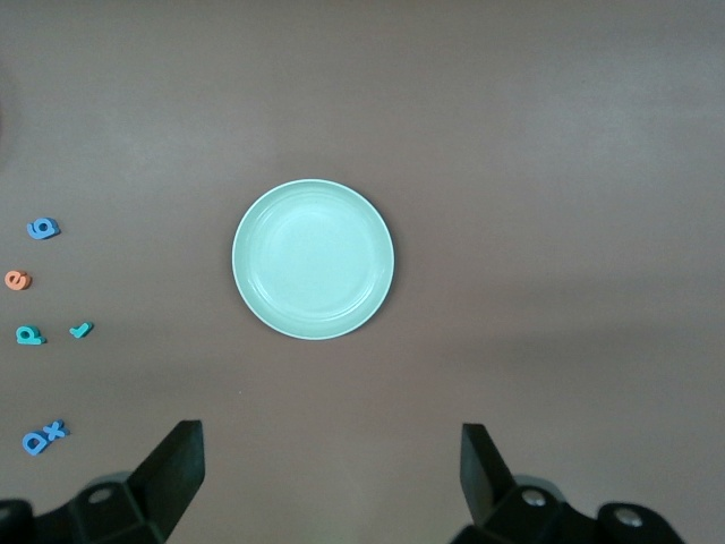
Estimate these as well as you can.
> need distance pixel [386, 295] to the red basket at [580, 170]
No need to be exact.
Not visible
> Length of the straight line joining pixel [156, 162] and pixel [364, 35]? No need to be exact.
30cm
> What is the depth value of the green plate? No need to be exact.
56cm
